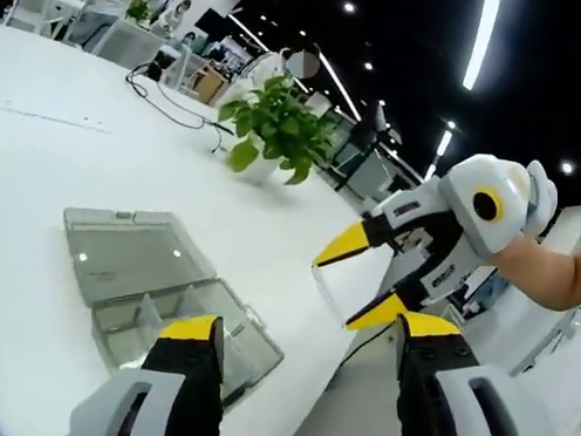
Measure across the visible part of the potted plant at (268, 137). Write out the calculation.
Physical span ~ 26.2 cm
Edges: (235, 171), (302, 104)
Span in the image = sqrt((302 - 235)**2 + (171 - 104)**2) = 95 px
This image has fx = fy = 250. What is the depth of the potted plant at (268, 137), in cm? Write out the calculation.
Depth = focal length * physical span / span in the image = 250 * 26.2 / 95 = 68.9 cm
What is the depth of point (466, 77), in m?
2.098
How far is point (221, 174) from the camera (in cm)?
62.2
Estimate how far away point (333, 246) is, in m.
0.186
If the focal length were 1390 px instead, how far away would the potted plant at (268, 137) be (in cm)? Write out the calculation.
Depth = focal length * physical span / span in the image = 1390 * 26.2 / 95 = 383.3 cm
